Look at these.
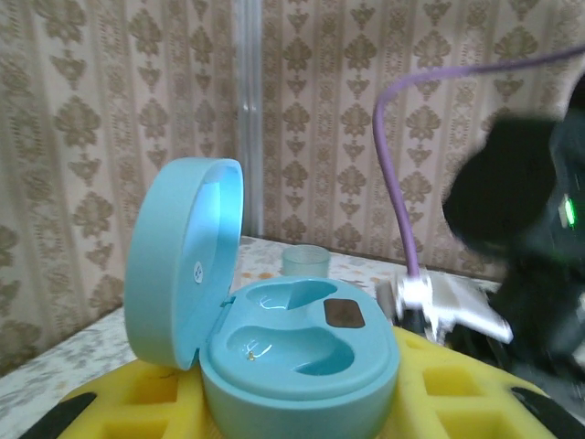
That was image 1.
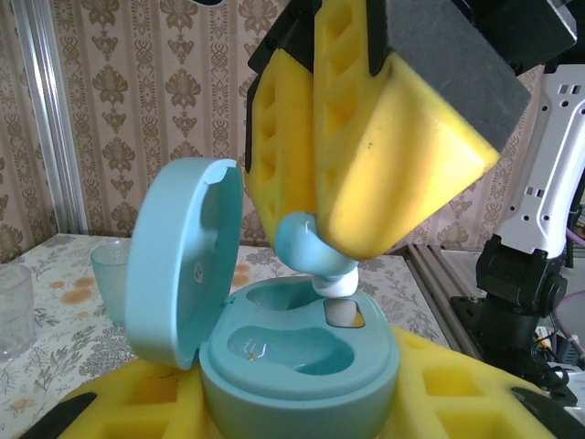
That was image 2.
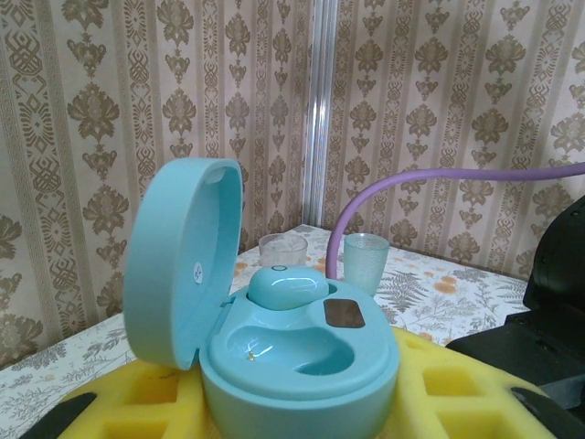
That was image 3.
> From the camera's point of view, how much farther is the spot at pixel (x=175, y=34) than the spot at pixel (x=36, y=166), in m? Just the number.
0.120
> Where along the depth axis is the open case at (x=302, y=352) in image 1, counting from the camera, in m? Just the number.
0.073
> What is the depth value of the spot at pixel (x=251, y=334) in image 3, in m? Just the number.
0.073
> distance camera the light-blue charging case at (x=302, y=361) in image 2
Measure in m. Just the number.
0.071
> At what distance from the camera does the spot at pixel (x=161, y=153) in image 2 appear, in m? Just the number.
0.719
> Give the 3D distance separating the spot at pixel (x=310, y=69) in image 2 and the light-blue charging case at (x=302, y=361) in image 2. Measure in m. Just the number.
0.085
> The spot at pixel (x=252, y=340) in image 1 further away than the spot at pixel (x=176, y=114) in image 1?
No.
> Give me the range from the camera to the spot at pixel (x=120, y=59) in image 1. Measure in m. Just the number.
0.540
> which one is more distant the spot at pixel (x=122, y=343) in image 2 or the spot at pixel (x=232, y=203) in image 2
spot at pixel (x=122, y=343) in image 2
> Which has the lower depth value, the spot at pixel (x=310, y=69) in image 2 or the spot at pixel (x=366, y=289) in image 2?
spot at pixel (x=310, y=69) in image 2
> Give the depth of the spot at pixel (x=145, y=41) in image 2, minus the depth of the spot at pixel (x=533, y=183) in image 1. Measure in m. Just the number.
0.491
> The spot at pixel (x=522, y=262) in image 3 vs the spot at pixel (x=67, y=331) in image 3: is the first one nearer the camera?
No.
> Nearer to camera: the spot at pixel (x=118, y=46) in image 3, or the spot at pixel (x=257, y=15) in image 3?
spot at pixel (x=118, y=46) in image 3
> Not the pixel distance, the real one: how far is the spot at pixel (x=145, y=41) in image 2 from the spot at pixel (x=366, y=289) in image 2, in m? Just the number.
0.593
